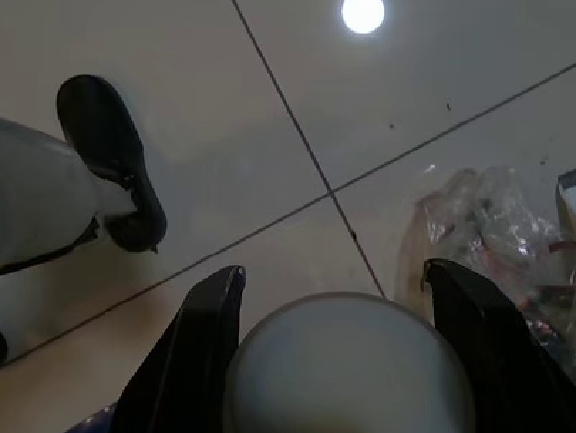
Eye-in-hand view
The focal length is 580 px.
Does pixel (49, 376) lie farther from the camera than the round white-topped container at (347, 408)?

Yes

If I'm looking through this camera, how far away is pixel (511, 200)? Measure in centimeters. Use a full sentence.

Along the camera's viewing axis, pixel (511, 200) is 56.5 cm out.

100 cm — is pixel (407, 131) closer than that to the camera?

Yes

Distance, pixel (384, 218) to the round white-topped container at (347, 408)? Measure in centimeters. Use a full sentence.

Taking depth into account, pixel (384, 218) and the round white-topped container at (347, 408) are 52.0 cm apart.

